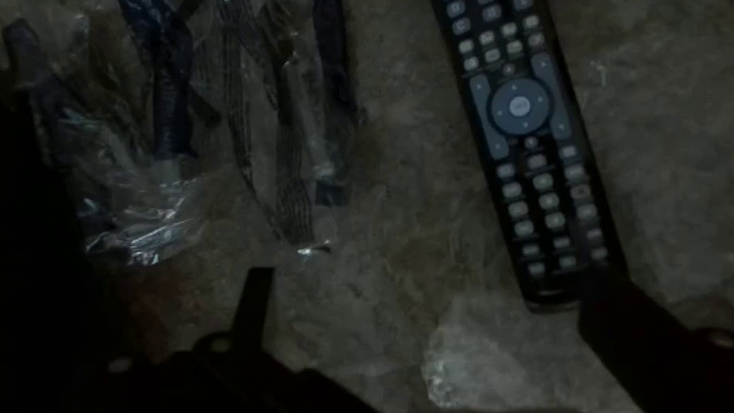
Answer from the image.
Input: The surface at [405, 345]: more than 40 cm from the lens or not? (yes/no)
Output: No.
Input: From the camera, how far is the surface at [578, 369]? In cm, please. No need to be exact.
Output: About 29 cm.
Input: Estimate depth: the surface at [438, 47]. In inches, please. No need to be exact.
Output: About 12 in.
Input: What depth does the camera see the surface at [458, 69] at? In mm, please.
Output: About 279 mm.
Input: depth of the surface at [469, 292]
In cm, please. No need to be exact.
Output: About 31 cm.
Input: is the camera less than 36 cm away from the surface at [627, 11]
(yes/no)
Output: Yes.
